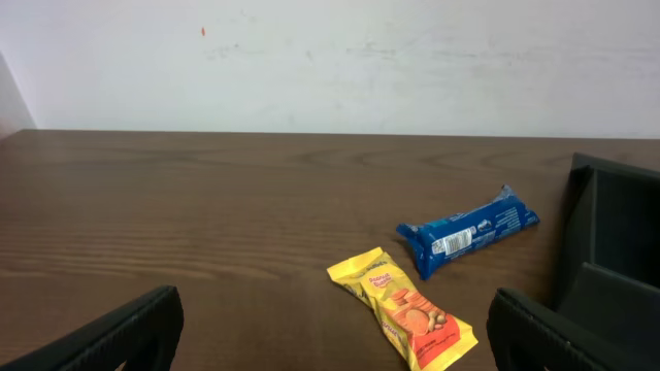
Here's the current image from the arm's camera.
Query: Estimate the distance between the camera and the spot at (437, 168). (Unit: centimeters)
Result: 49.4 centimetres or so.
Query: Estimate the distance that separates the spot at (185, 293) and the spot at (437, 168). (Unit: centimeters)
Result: Looks like 36.9 centimetres.
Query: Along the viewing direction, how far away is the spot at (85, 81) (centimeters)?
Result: It's about 56.1 centimetres away.
